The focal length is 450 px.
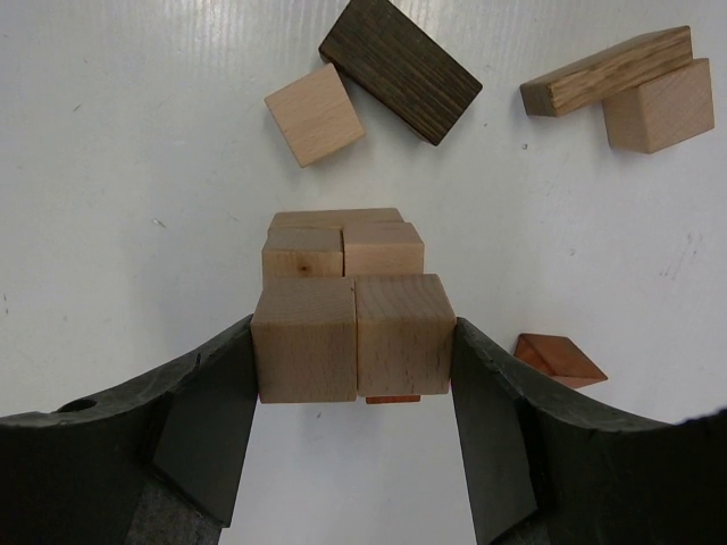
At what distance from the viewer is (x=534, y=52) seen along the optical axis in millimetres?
200

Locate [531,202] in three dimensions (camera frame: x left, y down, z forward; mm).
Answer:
(-80, -34, 225)

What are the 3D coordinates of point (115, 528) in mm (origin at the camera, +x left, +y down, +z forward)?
(40, 40, 68)

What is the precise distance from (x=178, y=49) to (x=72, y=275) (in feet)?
0.40

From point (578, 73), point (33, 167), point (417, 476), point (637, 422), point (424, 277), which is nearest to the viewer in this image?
point (637, 422)

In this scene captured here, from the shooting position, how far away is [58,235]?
0.21 m

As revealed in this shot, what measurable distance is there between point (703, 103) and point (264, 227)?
0.20 m

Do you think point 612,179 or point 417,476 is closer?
point 612,179

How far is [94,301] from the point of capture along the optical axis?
223 millimetres

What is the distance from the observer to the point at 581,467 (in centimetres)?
5.3

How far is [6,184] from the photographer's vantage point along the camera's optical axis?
0.20 meters

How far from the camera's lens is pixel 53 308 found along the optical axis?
0.22 meters

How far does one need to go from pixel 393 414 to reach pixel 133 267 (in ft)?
0.54

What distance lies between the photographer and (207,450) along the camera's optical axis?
0.10m

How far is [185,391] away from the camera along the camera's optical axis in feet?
0.28

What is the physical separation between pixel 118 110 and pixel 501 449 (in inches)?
7.97

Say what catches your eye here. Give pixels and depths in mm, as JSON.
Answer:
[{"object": "tan plank", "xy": [608, 70], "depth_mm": 178}, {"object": "reddish wedge", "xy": [559, 358], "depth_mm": 232}, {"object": "dark brown cuboid", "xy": [400, 68], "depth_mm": 171}, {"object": "tan cube", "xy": [659, 108], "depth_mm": 185}]

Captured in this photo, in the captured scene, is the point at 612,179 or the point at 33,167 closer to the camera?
the point at 33,167
